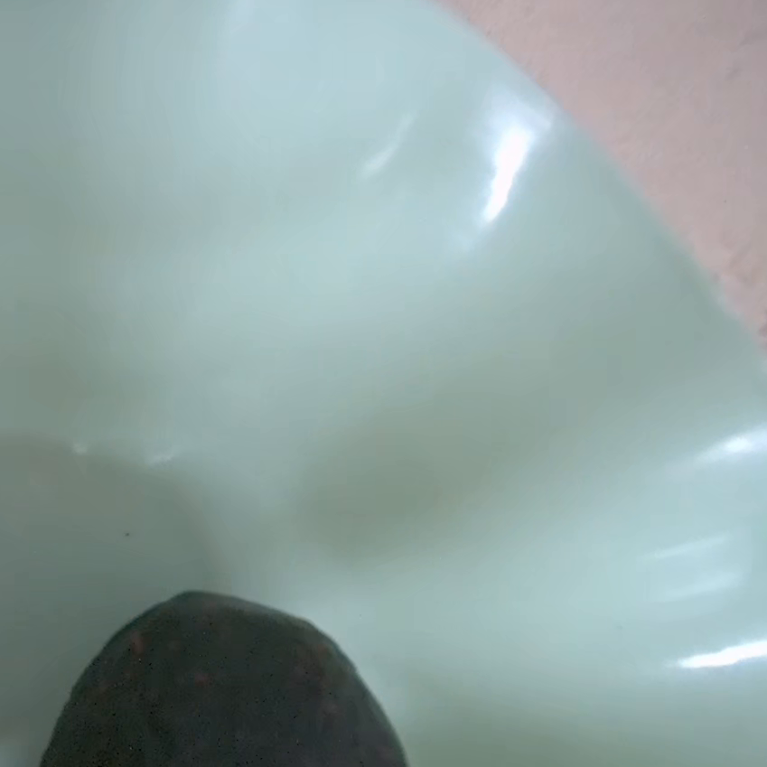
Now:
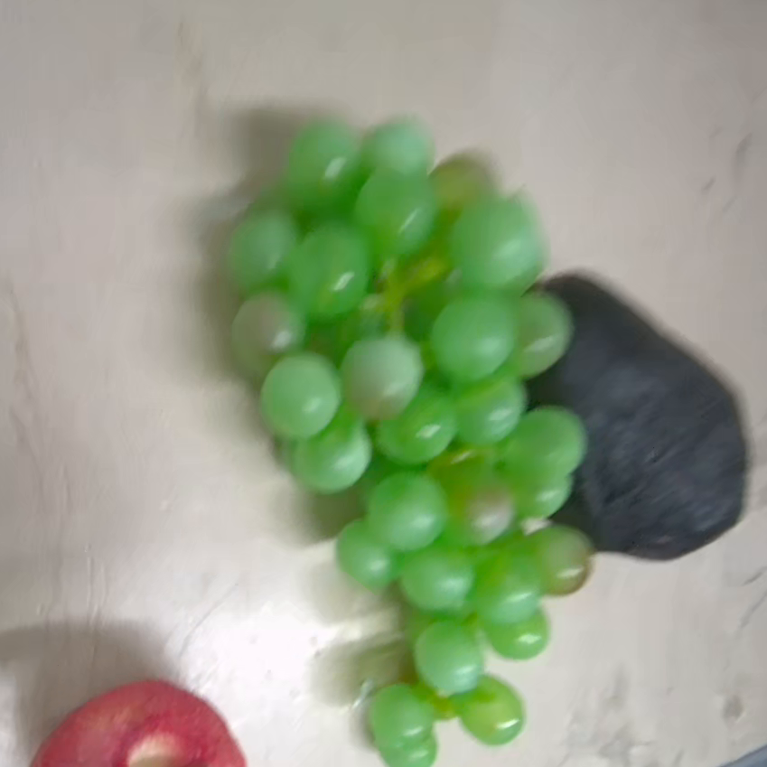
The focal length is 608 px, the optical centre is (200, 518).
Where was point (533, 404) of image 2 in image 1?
out of view
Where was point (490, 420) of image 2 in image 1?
out of view
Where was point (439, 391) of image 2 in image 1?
out of view
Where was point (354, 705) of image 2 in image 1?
out of view
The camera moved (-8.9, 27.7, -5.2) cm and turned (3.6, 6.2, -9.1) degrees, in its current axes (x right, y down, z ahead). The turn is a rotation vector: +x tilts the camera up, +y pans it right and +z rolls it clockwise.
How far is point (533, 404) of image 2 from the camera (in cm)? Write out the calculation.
In image 1: out of view, so can't triangulate
Depth by eye ≈ 16.7 cm
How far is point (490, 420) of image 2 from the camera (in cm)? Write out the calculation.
In image 1: out of view, so can't triangulate
Depth by eye ≈ 15.1 cm
